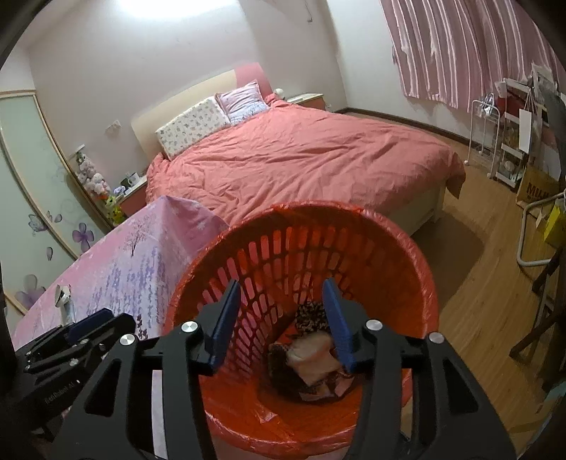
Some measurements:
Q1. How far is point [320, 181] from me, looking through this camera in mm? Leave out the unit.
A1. 779

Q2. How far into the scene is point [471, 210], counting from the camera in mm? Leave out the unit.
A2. 944

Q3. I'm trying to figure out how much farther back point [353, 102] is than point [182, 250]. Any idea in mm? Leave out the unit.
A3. 2224

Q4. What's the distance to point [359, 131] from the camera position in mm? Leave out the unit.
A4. 1021

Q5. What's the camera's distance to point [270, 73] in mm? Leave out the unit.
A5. 2072

